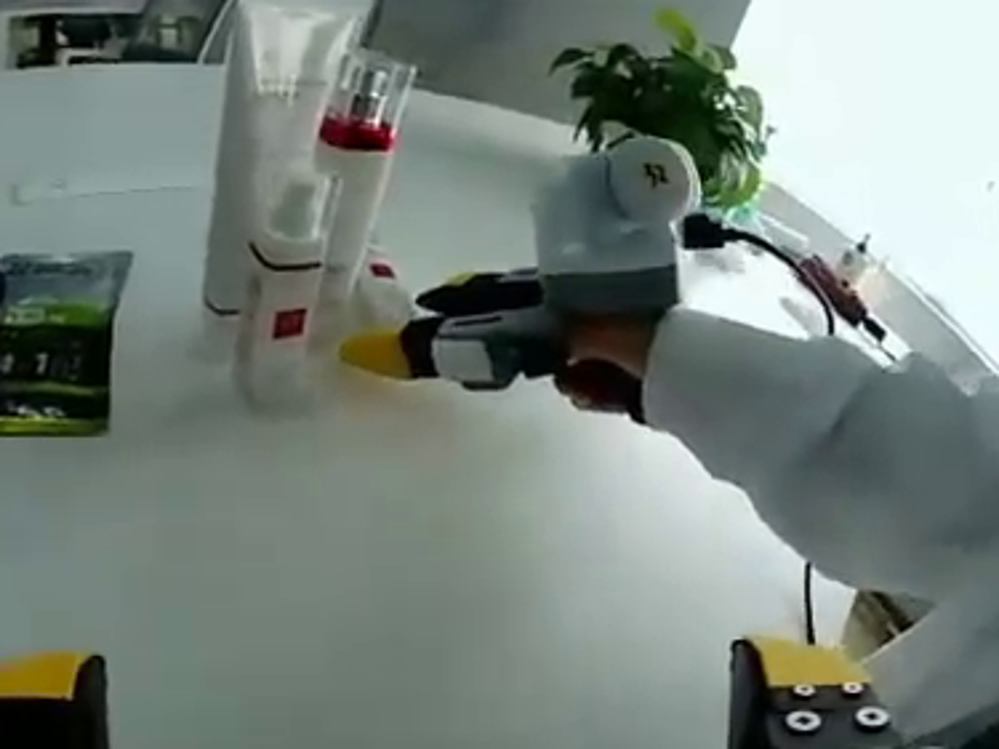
What's the minimum gripper opening that fits around the small white bottle at 286,275? Use a full sentence. From the image, the width of the small white bottle at 286,275 is estimated at 3.0 cm.
Which has more distance from the camera: the potted plant or the small white bottle at 286,275? Use a full sentence. Between the small white bottle at 286,275 and the potted plant, the greater distance from the camera belongs to the potted plant.
